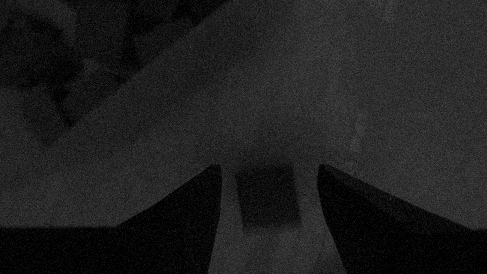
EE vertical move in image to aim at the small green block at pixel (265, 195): Down
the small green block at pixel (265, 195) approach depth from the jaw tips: 1.4 cm
